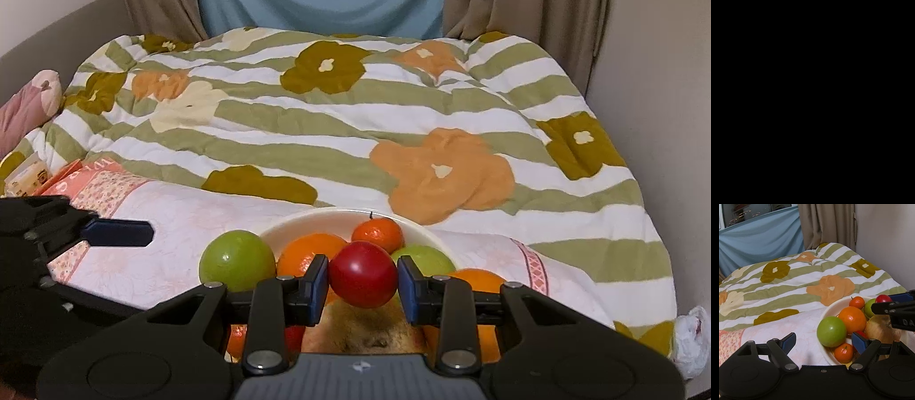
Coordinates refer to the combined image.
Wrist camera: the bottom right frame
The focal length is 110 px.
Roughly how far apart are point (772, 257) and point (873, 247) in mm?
1170

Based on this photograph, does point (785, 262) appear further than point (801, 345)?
Yes

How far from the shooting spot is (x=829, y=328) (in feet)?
0.581

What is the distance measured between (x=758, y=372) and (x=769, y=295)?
0.665 m

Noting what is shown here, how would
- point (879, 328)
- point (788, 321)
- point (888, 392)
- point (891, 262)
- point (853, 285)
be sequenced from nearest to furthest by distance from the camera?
point (888, 392)
point (879, 328)
point (788, 321)
point (853, 285)
point (891, 262)

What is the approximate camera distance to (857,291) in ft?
2.023

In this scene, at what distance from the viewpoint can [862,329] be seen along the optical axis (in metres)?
0.204

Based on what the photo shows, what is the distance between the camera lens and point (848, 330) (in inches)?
8.11

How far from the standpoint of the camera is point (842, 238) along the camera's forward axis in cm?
118.8

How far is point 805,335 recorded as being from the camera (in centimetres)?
24.5

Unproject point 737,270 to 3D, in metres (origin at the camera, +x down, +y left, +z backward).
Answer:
(-0.351, 0.852, -0.951)

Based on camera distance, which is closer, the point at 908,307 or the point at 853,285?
the point at 908,307

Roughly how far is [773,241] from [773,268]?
58.5 cm

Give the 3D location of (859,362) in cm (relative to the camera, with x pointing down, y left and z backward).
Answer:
(4.0, -2.8, -6.3)

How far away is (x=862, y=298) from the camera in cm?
25.4

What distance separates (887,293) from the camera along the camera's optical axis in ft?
1.760

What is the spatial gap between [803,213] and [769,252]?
2.017 ft

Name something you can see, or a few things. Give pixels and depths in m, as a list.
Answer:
- green apple (831, 331): 0.175 m
- brownish pear (881, 329): 0.163 m
- wall (901, 241): 0.614 m
- cream bowl (827, 310): 0.249 m
- pink-and-white cloth (783, 324): 0.275 m
